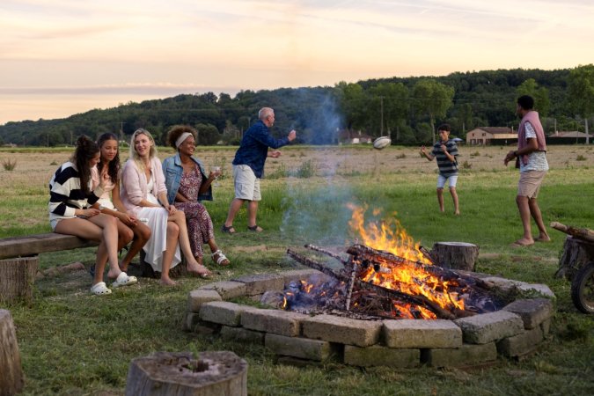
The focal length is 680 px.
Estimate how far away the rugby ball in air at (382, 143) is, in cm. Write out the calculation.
Opposite edges: (373, 145), (391, 139)
Real size: about 24.0 cm
Apparent size = sqrt((391 - 373)^2 + (145 - 139)^2) = 19 px
Depth = focal length * real size / apparent size = 680 * 24.0 / 19 = 858.9 cm
